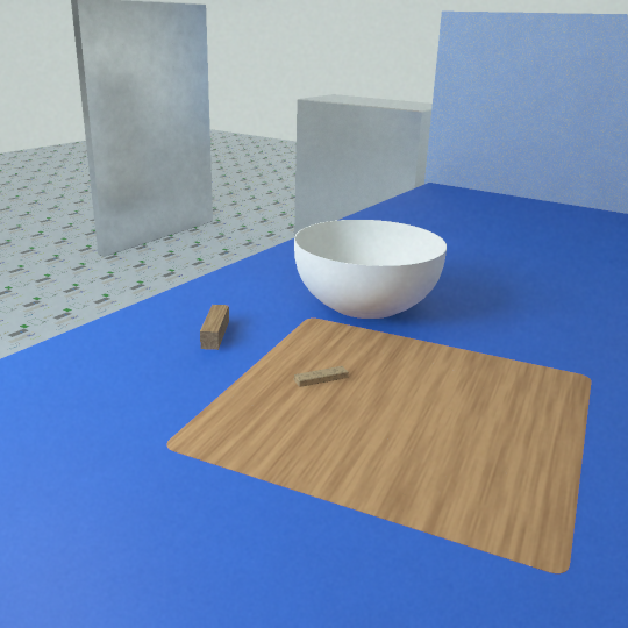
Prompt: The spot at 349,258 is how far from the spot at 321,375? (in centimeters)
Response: 29.3 centimetres

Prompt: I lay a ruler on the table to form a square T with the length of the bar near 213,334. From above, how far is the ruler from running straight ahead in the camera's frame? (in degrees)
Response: 88°

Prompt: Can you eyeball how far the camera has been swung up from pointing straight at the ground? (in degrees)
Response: 66°

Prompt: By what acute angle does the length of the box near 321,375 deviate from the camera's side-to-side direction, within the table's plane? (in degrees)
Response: 24°

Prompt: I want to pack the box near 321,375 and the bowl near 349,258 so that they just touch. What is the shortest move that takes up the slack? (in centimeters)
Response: 10.7 centimetres

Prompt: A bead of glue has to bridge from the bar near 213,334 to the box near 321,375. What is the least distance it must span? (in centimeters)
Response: 10.9 centimetres

